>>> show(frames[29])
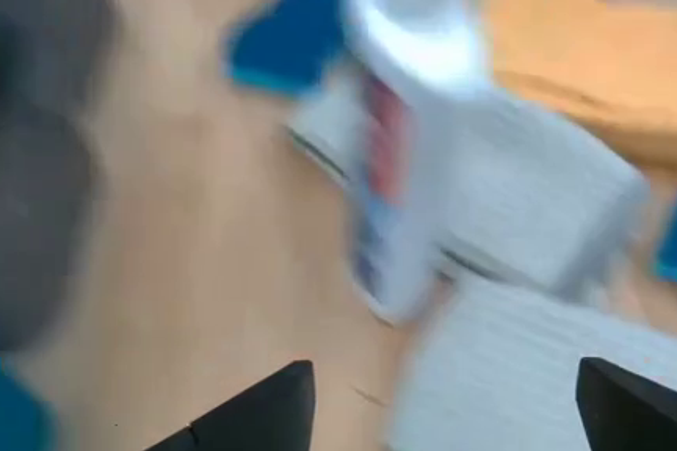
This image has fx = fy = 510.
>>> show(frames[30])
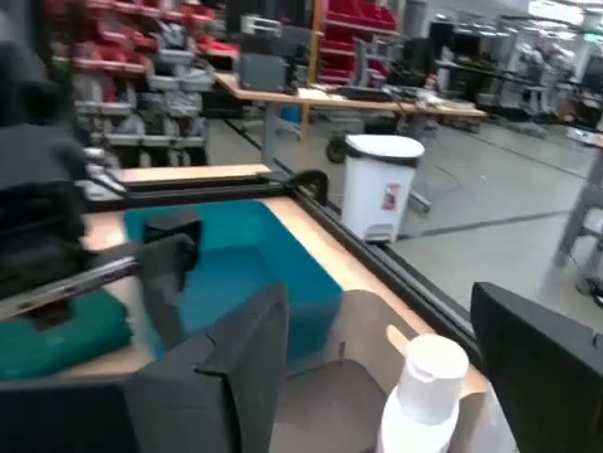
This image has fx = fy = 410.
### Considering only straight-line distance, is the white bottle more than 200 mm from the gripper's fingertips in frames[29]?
no

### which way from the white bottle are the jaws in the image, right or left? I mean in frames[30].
left

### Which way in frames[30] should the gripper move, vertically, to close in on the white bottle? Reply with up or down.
down

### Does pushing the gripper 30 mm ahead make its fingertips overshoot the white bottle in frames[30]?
no

